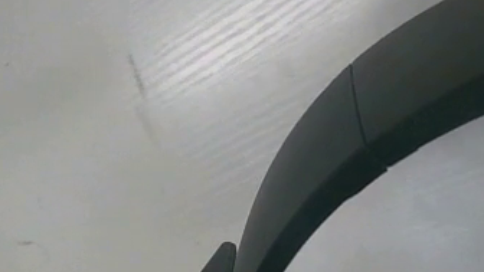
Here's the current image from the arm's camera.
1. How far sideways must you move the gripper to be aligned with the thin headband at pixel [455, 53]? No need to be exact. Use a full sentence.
The lateral move that lines the hand up with the thin headband at pixel [455, 53] is 3 centimeters right.
